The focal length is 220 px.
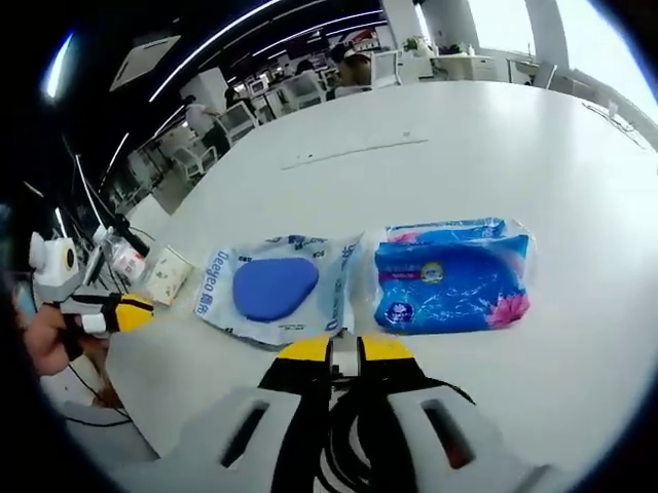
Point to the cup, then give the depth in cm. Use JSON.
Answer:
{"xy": [165, 275], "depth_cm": 24.3}

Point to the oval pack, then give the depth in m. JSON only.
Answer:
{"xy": [272, 288], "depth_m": 0.208}

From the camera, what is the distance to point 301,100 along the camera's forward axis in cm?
229.4

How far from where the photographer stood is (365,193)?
0.910 feet

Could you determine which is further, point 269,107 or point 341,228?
point 269,107

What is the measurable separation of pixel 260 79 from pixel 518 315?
12.608 feet

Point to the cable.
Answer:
(341, 435)

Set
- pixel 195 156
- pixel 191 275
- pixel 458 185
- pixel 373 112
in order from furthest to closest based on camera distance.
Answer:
pixel 195 156 → pixel 373 112 → pixel 191 275 → pixel 458 185

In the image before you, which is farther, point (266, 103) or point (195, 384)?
point (266, 103)

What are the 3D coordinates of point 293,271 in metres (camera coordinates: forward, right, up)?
(0.215, -0.045, -0.032)

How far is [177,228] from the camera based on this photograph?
0.457 m

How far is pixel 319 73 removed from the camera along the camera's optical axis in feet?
6.930

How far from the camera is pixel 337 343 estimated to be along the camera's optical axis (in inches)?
6.36

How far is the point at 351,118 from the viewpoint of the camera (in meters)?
0.519

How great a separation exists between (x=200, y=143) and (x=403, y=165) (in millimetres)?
3710

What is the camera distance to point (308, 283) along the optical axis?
0.655ft

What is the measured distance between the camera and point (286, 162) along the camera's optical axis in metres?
0.440

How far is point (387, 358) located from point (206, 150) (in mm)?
3360

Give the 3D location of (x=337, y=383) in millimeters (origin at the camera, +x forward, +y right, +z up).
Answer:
(130, -1, -102)

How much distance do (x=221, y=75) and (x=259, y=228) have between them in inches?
223.21
